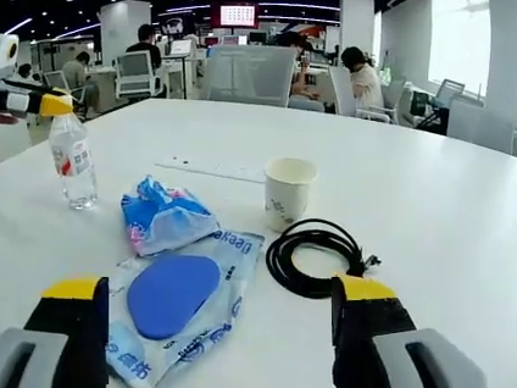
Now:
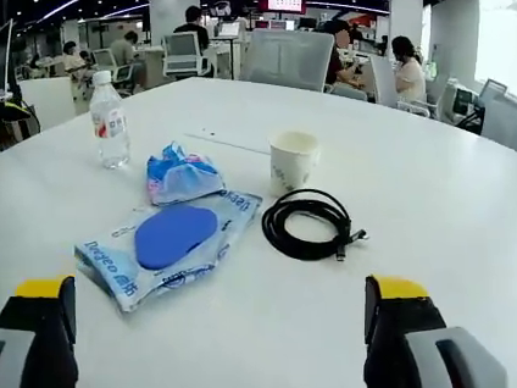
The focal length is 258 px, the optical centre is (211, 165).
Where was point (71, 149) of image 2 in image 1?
[30, 187]
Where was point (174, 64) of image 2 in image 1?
[127, 84]
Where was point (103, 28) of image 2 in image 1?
[54, 50]
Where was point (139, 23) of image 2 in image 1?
[90, 44]
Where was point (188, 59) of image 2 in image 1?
[141, 79]
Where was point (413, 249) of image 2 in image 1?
[419, 264]
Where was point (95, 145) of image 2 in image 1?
[58, 183]
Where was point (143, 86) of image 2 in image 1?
[96, 109]
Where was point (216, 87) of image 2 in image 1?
[177, 108]
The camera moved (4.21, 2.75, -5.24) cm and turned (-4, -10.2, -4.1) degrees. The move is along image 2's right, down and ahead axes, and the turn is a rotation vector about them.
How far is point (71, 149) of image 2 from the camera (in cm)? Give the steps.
Same point in image 1: (30, 187)
Lens distortion: too large to triangulate
Estimated depth ≈ 56.8 cm
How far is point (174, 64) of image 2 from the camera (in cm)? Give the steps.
Same point in image 1: (127, 84)
Lens distortion: too large to triangulate
Estimated depth ≈ 309.3 cm
